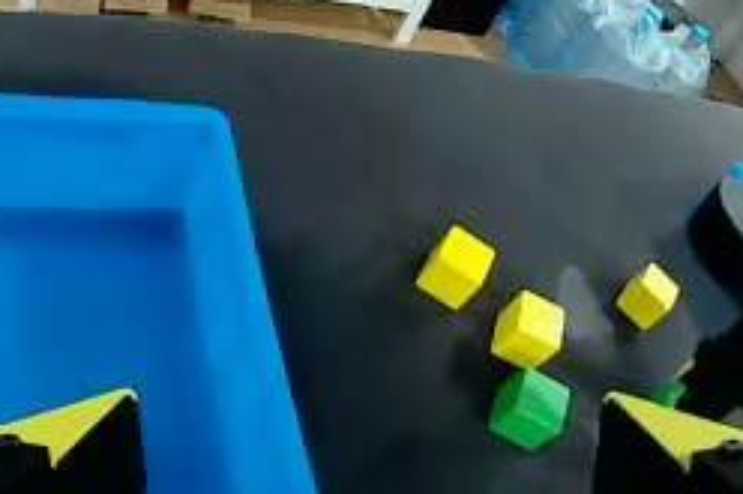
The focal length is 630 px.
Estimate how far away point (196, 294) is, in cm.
29.5
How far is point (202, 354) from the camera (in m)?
0.278
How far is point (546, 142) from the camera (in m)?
0.524
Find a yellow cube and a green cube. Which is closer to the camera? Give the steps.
Yellow cube: pixel (528, 336), depth ≈ 33.5 cm
Green cube: pixel (528, 414), depth ≈ 30.0 cm
Compare the depths: 30.0 < 33.5
Answer: green cube
